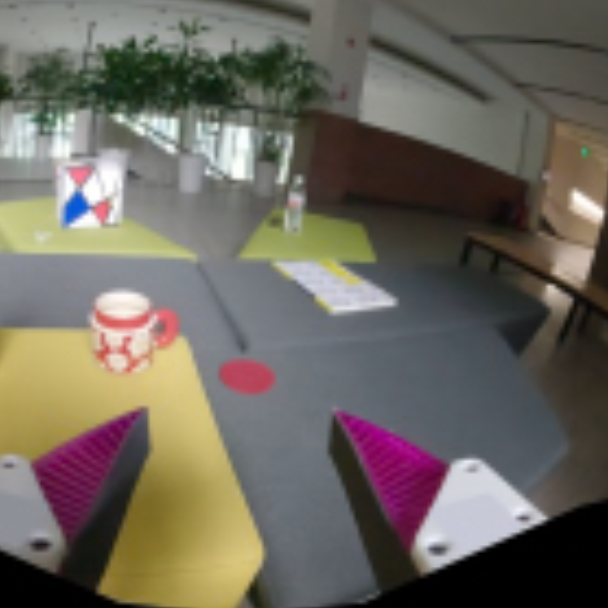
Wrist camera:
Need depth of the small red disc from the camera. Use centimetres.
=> About 61 centimeters.
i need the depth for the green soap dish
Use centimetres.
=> No green soap dish in this image.
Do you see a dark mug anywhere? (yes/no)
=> No.
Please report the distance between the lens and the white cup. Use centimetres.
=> About 45 centimeters.
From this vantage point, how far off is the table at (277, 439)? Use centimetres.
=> About 50 centimeters.
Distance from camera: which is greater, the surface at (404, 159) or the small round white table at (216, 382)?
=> Can't see any small round white table.
